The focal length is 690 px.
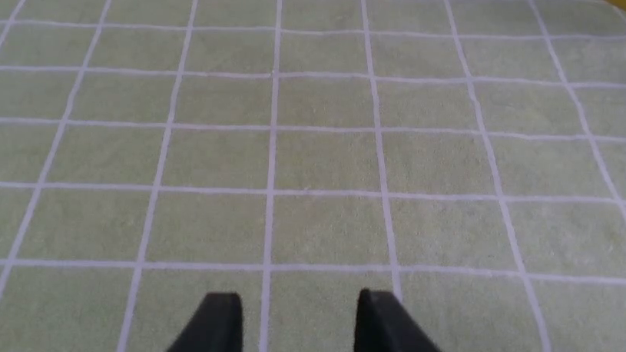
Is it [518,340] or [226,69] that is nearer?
[518,340]

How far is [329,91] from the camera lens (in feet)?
1.133

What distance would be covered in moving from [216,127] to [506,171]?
0.434ft

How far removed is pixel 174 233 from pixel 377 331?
188 mm

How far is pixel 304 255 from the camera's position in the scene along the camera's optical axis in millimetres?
272

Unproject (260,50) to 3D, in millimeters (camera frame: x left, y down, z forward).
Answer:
(28, -67, 365)

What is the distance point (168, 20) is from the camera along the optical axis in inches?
15.00

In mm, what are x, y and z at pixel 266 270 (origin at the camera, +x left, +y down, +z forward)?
(18, 36, 266)

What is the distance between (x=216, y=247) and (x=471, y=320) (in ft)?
0.326

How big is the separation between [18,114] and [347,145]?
0.156 m

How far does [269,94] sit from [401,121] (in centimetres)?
6.6

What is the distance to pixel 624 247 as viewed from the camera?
0.285 m

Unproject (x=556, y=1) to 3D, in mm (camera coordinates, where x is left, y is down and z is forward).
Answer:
(-142, -102, 415)

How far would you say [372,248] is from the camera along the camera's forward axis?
0.907 ft

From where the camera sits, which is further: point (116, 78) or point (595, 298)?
point (116, 78)

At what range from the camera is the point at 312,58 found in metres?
0.364

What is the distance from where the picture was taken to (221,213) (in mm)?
285

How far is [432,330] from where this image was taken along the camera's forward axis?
0.252m

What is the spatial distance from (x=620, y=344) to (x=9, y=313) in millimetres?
217

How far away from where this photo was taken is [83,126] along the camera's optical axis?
1.039ft
